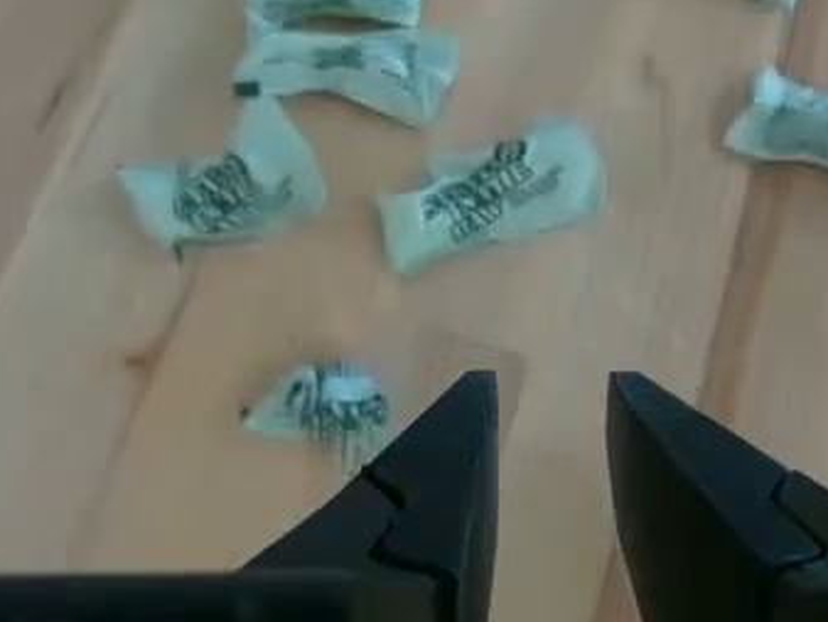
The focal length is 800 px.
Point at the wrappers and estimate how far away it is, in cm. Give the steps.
Pixel: (487, 192)
Edges: (384, 234), (599, 157)
Apparent span = sqrt((599 - 384)**2 + (234 - 157)**2) = 228 px
Actual span ~ 6.0 cm
Distance = focal length * actual span / apparent span = 800 * 6.0 / 228 = 21.1 cm
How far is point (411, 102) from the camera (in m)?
0.211
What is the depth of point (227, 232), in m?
0.202
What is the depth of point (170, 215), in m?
0.198
